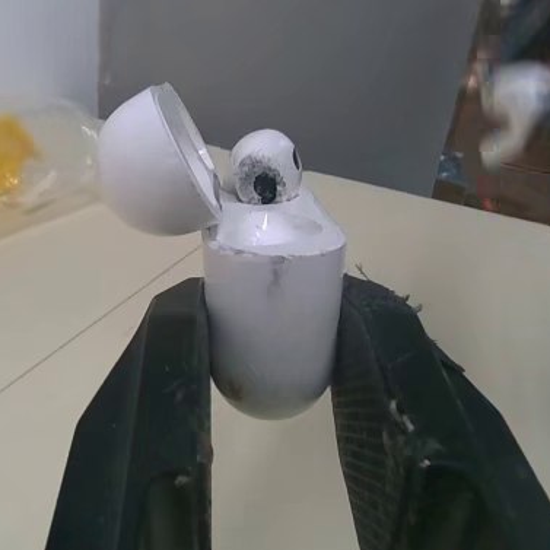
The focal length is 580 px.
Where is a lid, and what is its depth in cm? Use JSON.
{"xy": [159, 183], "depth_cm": 7.3}
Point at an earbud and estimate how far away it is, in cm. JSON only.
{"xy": [264, 158], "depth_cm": 8.0}
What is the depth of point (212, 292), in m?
0.081
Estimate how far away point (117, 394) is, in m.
0.067
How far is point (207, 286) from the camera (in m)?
0.082
